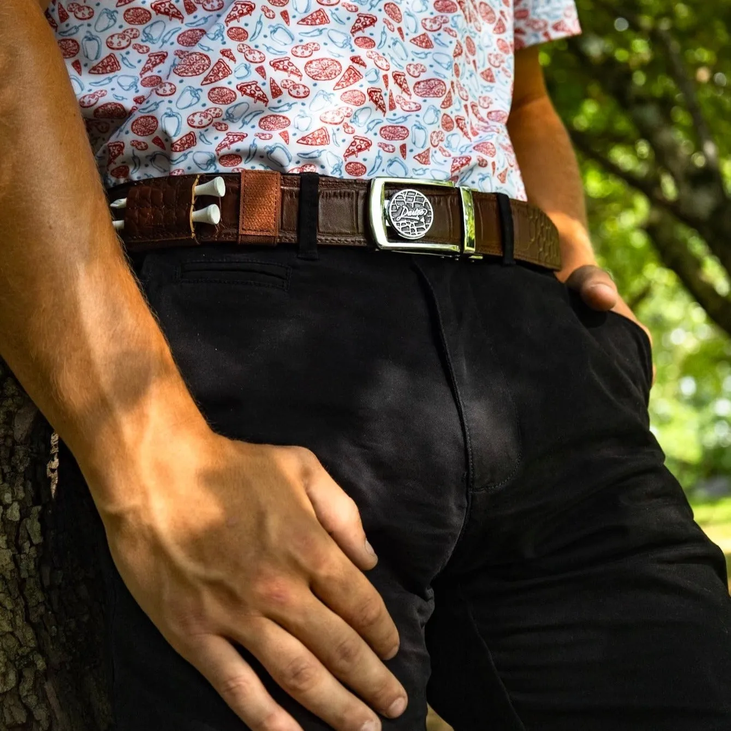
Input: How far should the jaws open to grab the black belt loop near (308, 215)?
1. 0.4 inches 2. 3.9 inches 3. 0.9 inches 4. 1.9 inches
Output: 1. 0.4 inches
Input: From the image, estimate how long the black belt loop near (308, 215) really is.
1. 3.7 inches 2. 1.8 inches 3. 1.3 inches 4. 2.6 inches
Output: 2. 1.8 inches
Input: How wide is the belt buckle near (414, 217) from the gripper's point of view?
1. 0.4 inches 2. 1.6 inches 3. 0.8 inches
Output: 2. 1.6 inches
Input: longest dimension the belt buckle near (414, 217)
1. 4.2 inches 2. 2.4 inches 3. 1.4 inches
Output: 2. 2.4 inches
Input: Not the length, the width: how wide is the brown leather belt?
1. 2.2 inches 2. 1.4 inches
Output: 2. 1.4 inches
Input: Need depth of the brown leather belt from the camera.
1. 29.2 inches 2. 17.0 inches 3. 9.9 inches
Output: 1. 29.2 inches
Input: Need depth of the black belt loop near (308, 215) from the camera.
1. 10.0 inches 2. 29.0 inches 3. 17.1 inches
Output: 2. 29.0 inches
